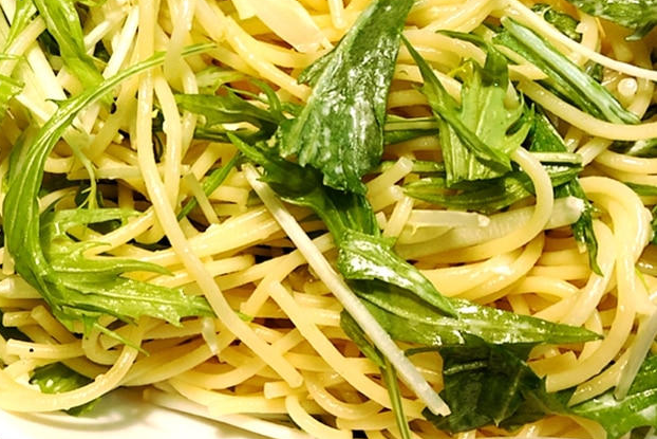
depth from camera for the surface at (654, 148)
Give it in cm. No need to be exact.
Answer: About 29 cm.
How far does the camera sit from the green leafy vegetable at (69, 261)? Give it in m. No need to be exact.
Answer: Somewhere near 0.28 m.
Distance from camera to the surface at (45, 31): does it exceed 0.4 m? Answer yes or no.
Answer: No
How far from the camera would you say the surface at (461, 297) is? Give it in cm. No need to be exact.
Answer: 28 cm or so.
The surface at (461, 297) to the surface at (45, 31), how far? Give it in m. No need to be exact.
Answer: I get 0.12 m.
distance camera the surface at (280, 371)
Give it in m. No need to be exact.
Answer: I'd say 0.28 m.
